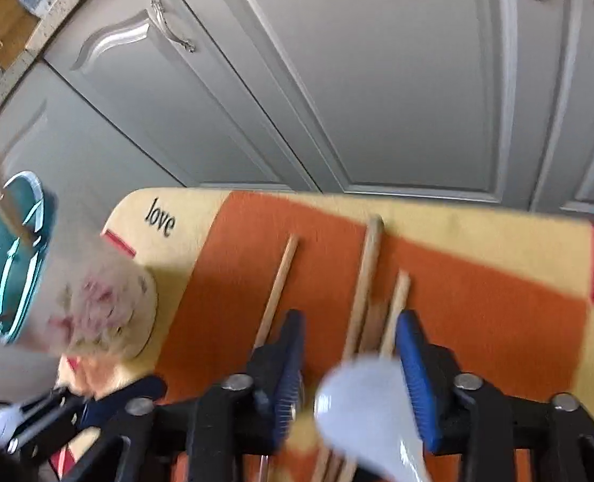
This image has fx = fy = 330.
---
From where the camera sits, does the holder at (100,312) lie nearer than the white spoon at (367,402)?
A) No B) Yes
A
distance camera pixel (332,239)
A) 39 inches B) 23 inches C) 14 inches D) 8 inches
D
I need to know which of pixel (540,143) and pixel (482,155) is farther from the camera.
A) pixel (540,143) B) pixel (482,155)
B
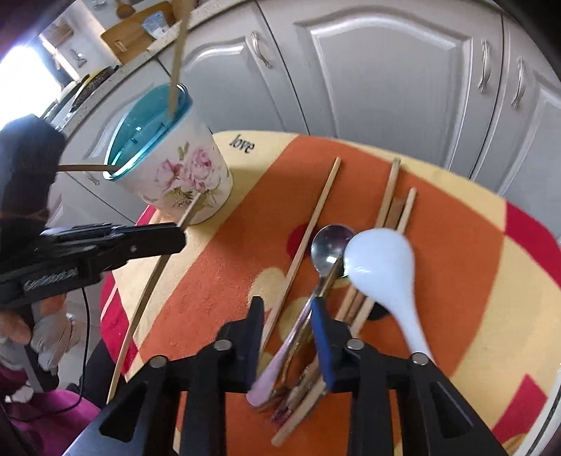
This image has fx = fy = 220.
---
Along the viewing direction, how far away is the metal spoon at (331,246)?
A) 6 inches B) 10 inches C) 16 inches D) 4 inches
A
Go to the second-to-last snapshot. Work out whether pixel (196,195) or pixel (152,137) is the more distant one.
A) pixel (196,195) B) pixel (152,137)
B
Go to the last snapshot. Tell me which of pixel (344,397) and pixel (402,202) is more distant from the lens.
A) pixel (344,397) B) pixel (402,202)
B
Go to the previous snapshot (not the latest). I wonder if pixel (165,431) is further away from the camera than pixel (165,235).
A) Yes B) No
B
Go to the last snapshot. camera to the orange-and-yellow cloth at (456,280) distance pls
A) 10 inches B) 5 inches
B
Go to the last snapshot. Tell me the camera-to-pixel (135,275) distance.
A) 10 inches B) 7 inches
A
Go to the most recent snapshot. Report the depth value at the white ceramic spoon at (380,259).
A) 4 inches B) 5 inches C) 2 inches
B
